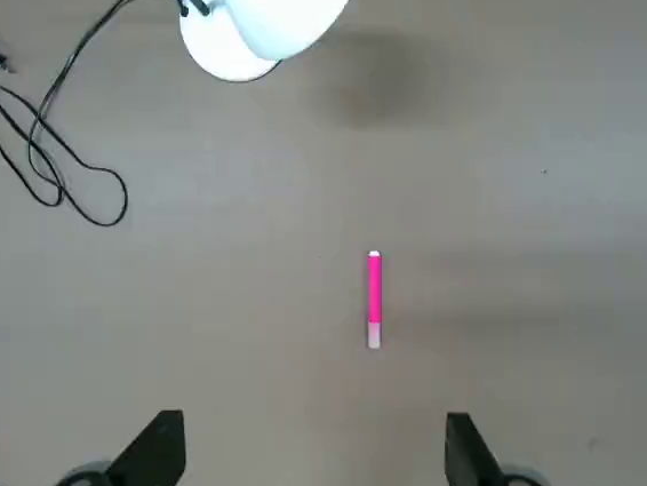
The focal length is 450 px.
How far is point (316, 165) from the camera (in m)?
0.586
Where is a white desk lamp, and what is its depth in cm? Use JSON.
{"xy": [266, 23], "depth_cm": 30.6}
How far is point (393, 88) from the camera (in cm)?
57.2
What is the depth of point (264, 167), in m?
0.587
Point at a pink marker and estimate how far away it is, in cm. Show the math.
Position in the image: (374, 257)
Opposite edges: (374, 251), (374, 348)
Span in the image = 348 − 251 = 97 px
True span ≈ 13.4 cm
Depth = focal length × true span ÷ span in the image = 450 × 13.4 ÷ 97 = 62.2 cm
